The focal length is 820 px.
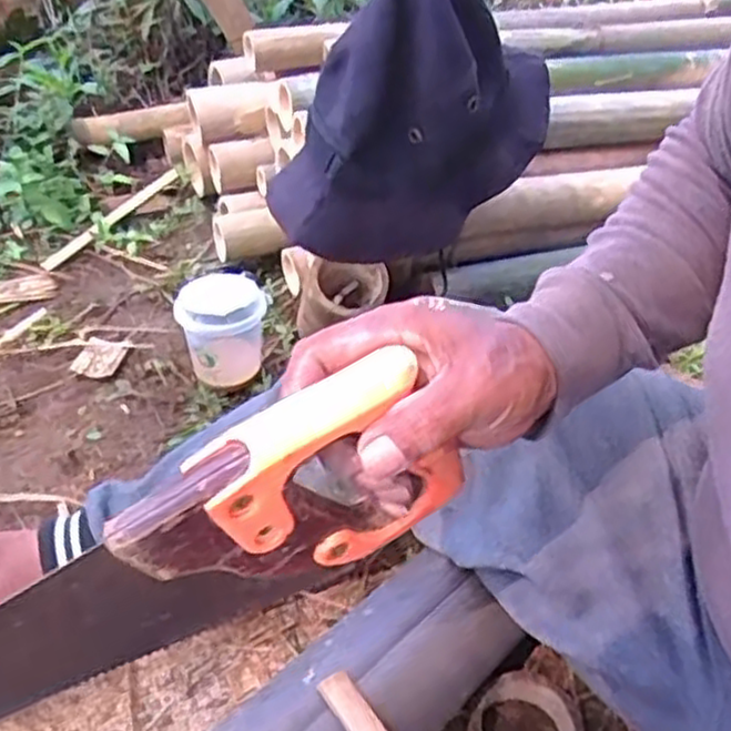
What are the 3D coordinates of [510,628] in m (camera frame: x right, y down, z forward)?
(0.103, 0.187, 0.587)

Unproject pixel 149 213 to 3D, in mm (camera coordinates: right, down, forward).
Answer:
(-283, -199, 1077)

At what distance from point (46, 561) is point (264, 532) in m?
0.370

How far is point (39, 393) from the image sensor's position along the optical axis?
876 mm

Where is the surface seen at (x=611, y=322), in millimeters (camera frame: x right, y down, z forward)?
(119, -21, 394)

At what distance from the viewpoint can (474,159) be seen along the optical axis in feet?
2.370

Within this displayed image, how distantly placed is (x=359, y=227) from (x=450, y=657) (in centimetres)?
36.0

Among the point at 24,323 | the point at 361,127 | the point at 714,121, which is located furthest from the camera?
the point at 24,323

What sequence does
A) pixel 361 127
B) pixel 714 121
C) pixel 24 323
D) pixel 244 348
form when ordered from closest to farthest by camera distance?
pixel 714 121 < pixel 361 127 < pixel 244 348 < pixel 24 323

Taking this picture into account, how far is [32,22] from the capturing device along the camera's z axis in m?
1.223

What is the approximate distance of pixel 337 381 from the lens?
0.349 meters

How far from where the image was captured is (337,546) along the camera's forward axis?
390mm

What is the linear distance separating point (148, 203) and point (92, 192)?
0.303 ft

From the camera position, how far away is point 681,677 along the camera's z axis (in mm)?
461

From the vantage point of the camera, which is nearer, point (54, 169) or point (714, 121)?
point (714, 121)

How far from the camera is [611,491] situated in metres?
0.510

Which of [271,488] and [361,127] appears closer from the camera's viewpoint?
[271,488]

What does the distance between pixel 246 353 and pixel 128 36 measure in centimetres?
66.0

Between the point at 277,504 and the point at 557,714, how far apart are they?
379 mm

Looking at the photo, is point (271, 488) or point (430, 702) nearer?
point (271, 488)

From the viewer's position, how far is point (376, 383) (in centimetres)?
34.5

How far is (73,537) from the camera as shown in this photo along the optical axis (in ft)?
2.140

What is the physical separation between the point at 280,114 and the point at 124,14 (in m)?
0.418
